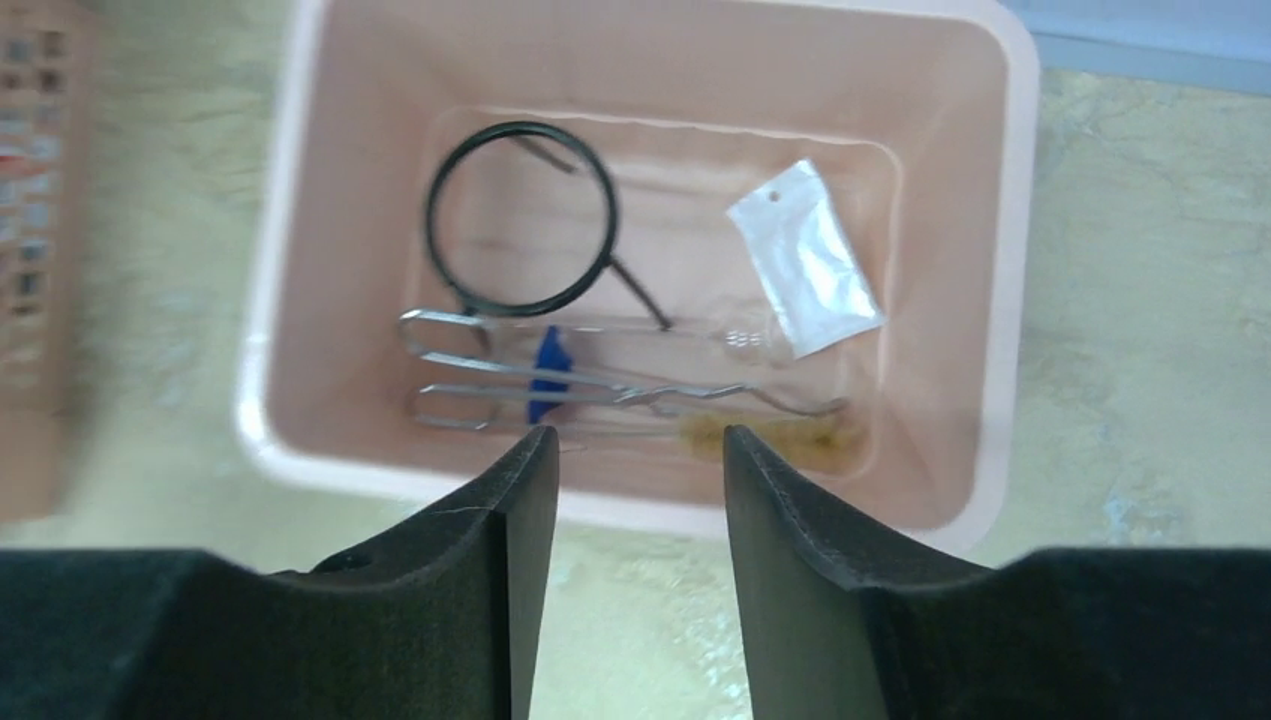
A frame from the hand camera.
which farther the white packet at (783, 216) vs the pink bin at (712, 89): The white packet
